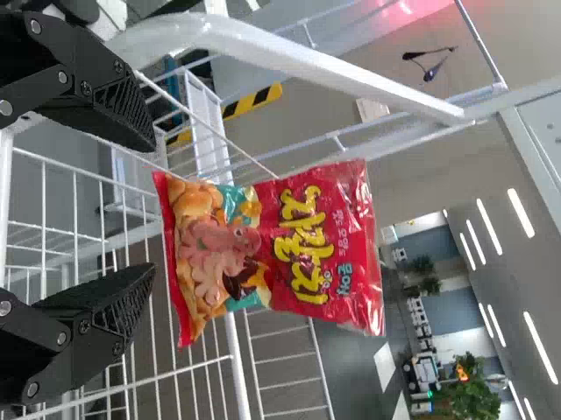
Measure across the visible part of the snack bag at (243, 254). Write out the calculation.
True span ≈ 20.0 cm
Edges: (167, 259), (375, 247)
Span in the image = √((375 − 167)² + (259 − 247)²) = 208 px
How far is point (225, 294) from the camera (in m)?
0.319
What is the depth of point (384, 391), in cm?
562.3
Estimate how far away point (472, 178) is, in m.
1.544
